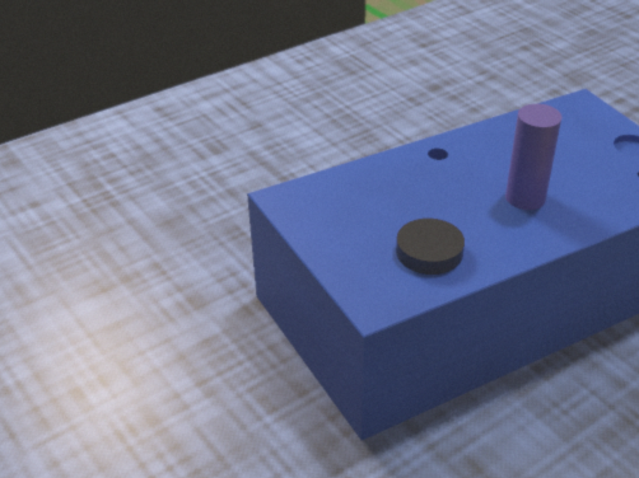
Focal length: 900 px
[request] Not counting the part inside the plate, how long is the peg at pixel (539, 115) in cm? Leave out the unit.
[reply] 4.0
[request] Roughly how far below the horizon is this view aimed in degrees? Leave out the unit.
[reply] 39
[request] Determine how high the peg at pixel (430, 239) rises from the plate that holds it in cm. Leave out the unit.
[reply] 0.7
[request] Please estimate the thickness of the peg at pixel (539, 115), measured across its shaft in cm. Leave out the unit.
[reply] 1.7
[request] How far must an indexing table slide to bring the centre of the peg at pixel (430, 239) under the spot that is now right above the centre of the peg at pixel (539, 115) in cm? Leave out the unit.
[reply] 5.6
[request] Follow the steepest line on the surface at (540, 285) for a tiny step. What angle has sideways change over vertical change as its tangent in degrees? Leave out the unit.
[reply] 0
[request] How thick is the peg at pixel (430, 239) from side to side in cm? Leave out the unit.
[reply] 2.6
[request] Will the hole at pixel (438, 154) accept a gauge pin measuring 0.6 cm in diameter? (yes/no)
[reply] yes
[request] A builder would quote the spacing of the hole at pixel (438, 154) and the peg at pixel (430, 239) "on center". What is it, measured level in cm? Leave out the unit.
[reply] 6.8
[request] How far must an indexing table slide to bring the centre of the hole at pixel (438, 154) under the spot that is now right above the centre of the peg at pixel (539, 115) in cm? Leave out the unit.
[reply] 4.7
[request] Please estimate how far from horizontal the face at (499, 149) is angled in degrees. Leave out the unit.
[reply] 0
